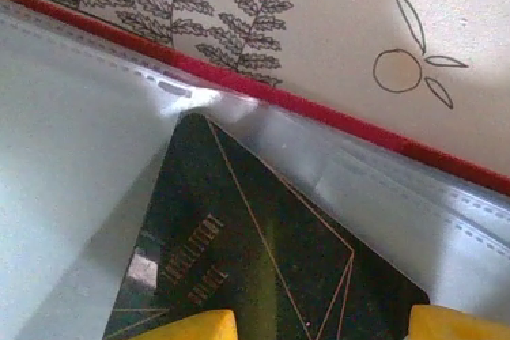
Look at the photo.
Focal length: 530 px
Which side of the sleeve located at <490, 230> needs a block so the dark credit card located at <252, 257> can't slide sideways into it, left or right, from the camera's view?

Left.

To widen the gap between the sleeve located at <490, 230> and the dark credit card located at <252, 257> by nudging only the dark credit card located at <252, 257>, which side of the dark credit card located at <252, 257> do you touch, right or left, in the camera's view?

Right.

